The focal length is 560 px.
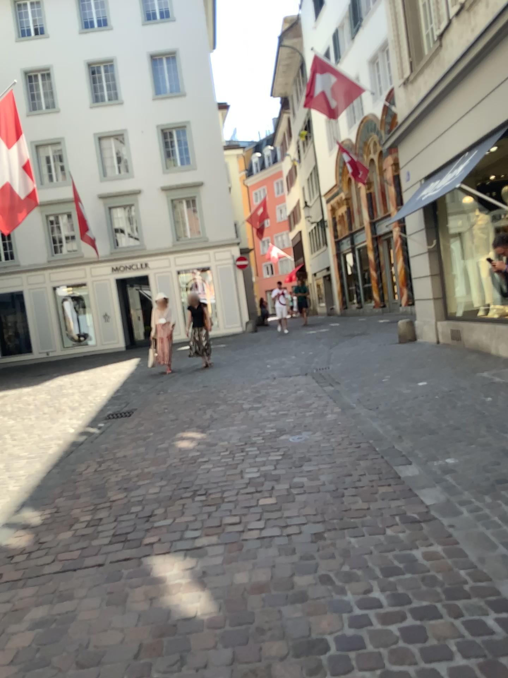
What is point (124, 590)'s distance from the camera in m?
2.58

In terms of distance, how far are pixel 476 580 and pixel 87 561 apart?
193cm

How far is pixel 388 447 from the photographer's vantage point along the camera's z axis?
14.4ft

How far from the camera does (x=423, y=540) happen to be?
2766 mm

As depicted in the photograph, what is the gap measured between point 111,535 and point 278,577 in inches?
48.1

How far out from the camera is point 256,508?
3.38 m

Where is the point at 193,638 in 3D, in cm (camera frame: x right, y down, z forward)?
(-24, 114, 214)

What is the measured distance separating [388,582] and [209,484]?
1765 mm

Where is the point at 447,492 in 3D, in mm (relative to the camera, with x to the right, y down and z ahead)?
(1147, 928, 3354)

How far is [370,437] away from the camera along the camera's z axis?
476 cm

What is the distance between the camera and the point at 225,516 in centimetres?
331

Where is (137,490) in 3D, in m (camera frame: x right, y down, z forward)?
(-0.84, 1.10, 4.03)

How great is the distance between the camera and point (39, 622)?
242 centimetres

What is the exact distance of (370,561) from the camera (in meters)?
2.60

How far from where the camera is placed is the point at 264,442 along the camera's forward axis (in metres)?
4.88
